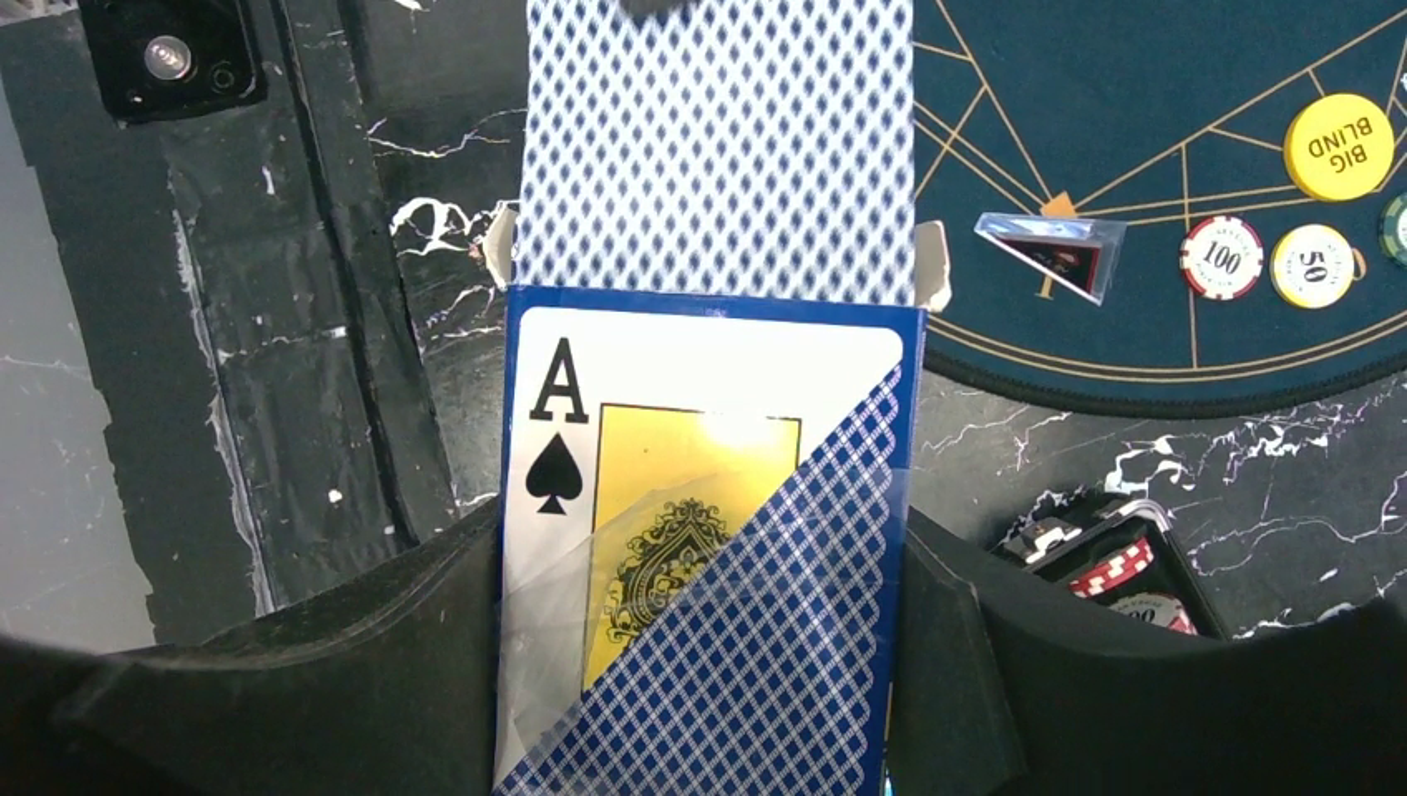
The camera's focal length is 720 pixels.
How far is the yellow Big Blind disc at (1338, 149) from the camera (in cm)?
34.0
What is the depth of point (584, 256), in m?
0.11
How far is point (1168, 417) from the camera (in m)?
0.35
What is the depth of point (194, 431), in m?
0.33
